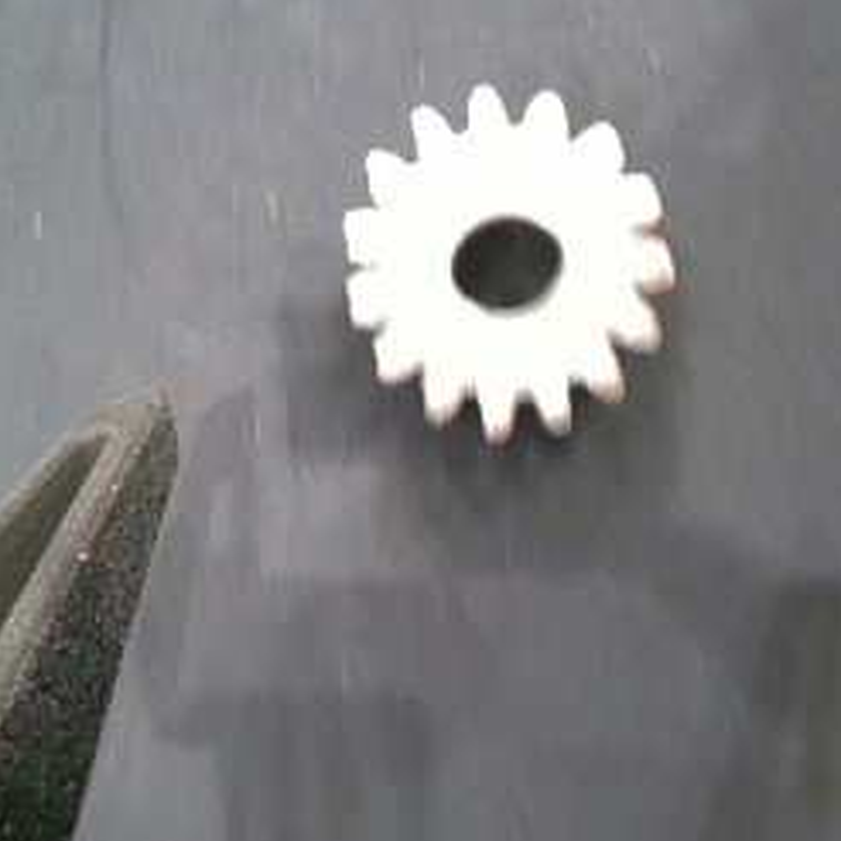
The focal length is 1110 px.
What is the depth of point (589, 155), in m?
0.145
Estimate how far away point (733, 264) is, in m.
0.166
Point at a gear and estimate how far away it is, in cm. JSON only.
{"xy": [504, 247], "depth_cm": 15.3}
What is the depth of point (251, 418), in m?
0.171
